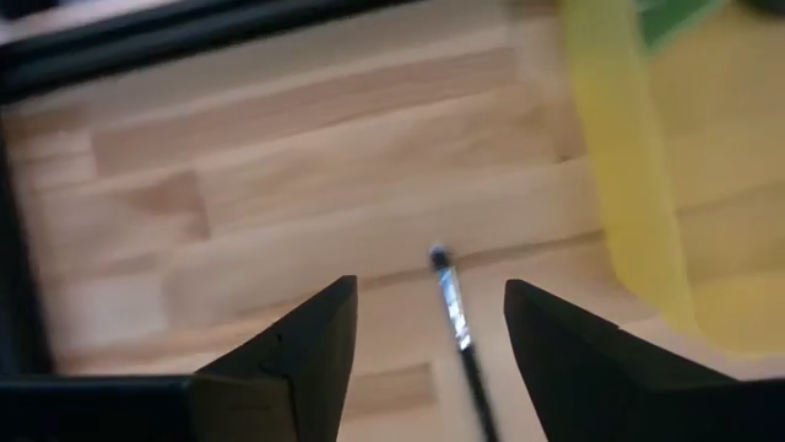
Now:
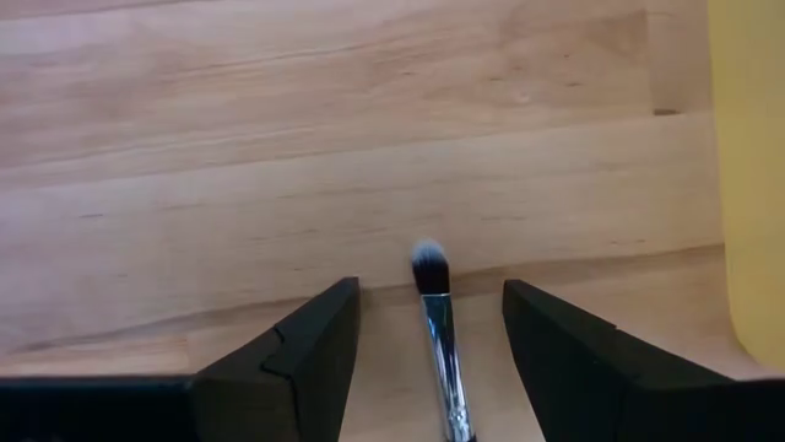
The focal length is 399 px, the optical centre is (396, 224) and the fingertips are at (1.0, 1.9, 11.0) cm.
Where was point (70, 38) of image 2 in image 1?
[255, 156]
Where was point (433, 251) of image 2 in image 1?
[439, 249]
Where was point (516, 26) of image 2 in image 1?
[473, 125]
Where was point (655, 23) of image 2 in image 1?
[550, 112]
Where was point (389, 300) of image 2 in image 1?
[421, 275]
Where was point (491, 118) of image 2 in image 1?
[464, 174]
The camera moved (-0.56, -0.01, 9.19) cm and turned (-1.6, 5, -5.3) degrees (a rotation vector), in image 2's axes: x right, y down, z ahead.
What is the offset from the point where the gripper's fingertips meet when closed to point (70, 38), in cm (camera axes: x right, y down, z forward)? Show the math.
Match in image 1: (255, 156)
Lens distortion: small
Without the rotation = (255, 156) rotated by (1.6, -5, 5.3) degrees = (221, 127)
Shift in x = 221 - 70 = 151 px
Pixels from centre = 221 - 396 = -175 px
Depth = (focal length × move right - pixels from centre × move ahead) / shift = (399 × (-0.56) - (-175) × 9.19) / 151 = (-223.44 - (-1608.25)) / 151 = 1384.81 / 151 = 9.2 cm
Right of the camera = (x - centre x) × depth / focal length = (70 - 396) × 9.2 / 399 = -7.5 cm
Down from the camera = (y - centre y) × depth / focal length = (38 - 224) × 9.2 / 399 = -4.3 cm
Offset = (right, down, depth) - fingertips = (-7.5, -4.3, 9.2) - (1.0, 1.9, 11.0) = (-8.5, -6.2, -1.8) cm
Between the fingers? no
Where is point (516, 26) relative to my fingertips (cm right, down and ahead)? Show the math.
Match in image 1: (473, 125)
Lens distortion: small
Without the rotation = (473, 125) rotated by (1.6, -5, 5.3) degrees = (447, 120)
Shift in y = 120 - 26 = 94 px
Pixels from centre = 120 - 224 = -104 px
Depth = (focal length × move down - pixels from centre × move ahead) / shift = (399 × (-0.01) - (-104) × 9.19) / 94 = (-3.99 - (-955.76)) / 94 = 951.77 / 94 = 10.1 cm
Right of the camera = (x - centre x) × depth / focal length = (516 - 396) × 10.1 / 399 = 3.0 cm
Down from the camera = (y - centre y) × depth / focal length = (26 - 224) × 10.1 / 399 = -5.0 cm
Offset = (right, down, depth) - fingertips = (3.0, -5.0, 10.1) - (1.0, 1.9, 11.0) = (2.0, -6.9, -0.9) cm
Between the fingers? no
